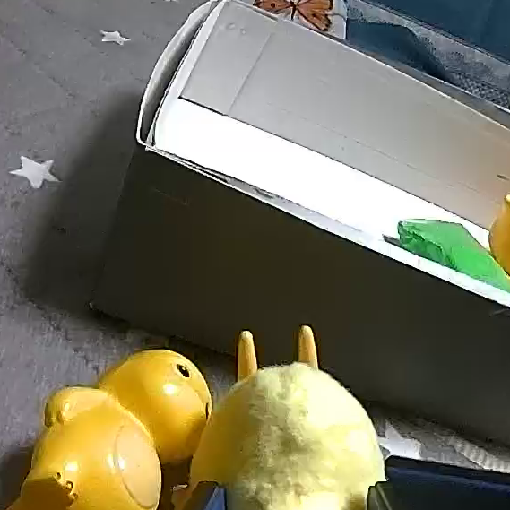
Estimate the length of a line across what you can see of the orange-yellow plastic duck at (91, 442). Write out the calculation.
Actual size ≈ 3.2 cm
Opposite edges: (44, 422), (161, 472)
Size in the image = sqrt((161 - 44)^2 + (472 - 422)^2) = 127 px
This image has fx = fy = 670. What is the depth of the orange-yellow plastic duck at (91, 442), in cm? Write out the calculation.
Distance from the camera = focal length * actual size / size in the image = 670 * 3.2 / 127 = 16.9 cm
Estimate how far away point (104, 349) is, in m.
0.22
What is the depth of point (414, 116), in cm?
36.2
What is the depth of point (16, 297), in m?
0.22
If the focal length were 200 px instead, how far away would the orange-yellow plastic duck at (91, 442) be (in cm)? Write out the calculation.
Distance from the camera = focal length * actual size / size in the image = 200 * 3.2 / 127 = 5.0 cm
